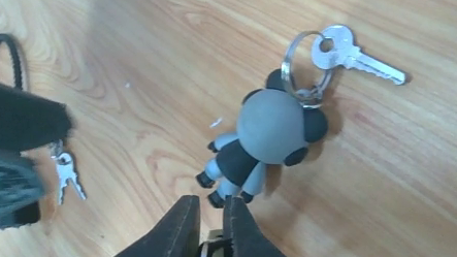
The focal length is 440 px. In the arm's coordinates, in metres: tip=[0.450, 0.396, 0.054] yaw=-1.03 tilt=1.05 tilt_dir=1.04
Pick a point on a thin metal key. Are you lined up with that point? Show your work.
Thin metal key: at (345, 55)
Spot straight below the gripper: (264, 198)
Error right in the picture ≈ 0.037 m
Error up in the picture ≈ 0.050 m
Picture right, in the arm's axes = (cos(yaw), sin(yaw)) = (cos(-1.03), sin(-1.03)) = (0.515, -0.857)
Picture up, in the arm's axes = (-sin(yaw), cos(yaw)) = (0.857, 0.515)
Move = error right · picture right + error up · picture up = 0.037 · (0.515, -0.857) + 0.050 · (0.857, 0.515) = (0.062, -0.006) m
Goal = tip + move = (0.450, 0.396) + (0.062, -0.006) = (0.512, 0.390) m
Distance to move = √(0.062² + (-0.006)²) = 0.062 m
Lined up (within 0.02 m)? 0.062 ≥ 0.02, so no
